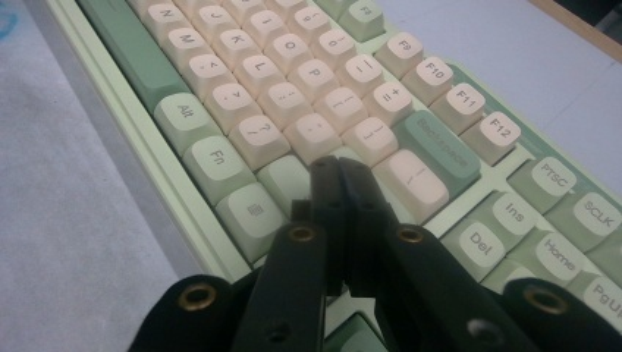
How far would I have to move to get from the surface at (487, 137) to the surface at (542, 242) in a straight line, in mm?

~45 millimetres

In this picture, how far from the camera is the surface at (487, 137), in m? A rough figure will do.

0.13 metres, roughly.

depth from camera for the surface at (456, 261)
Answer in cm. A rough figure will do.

Somewhere near 6 centimetres.

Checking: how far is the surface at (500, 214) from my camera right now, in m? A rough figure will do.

About 0.11 metres from the camera.

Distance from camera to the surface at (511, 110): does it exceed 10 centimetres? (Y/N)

Y

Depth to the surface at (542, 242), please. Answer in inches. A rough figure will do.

Maybe 4 inches.

